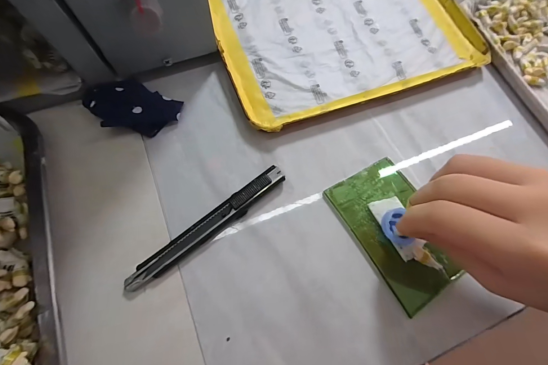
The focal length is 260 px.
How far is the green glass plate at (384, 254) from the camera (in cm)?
20.2
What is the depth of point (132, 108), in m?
0.213
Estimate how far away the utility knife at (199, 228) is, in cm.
19.6
